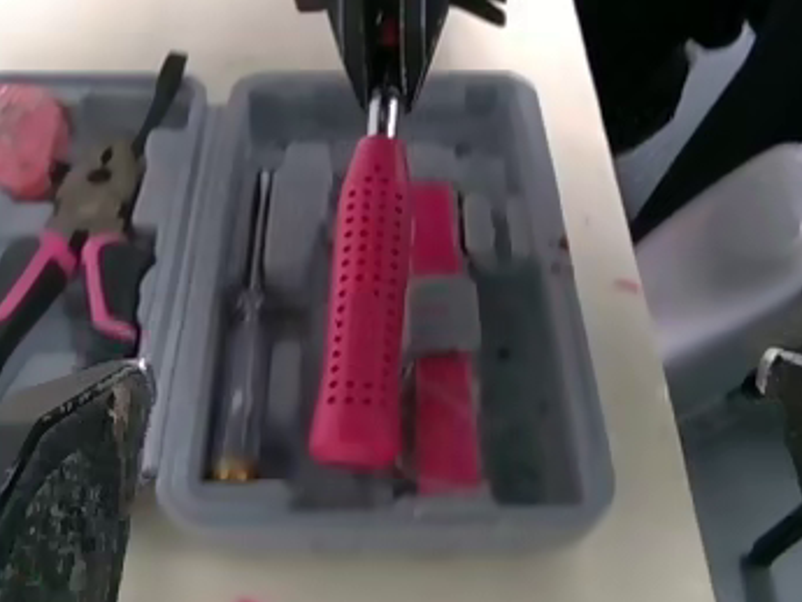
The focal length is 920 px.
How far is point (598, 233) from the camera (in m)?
0.320
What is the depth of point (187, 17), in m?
0.412
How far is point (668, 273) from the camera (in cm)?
47.9
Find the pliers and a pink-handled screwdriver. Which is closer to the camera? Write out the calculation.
Pliers: pixel (87, 245), depth ≈ 28.9 cm
Pink-handled screwdriver: pixel (356, 419), depth ≈ 22.7 cm
Depths: 22.7 < 28.9
Answer: pink-handled screwdriver
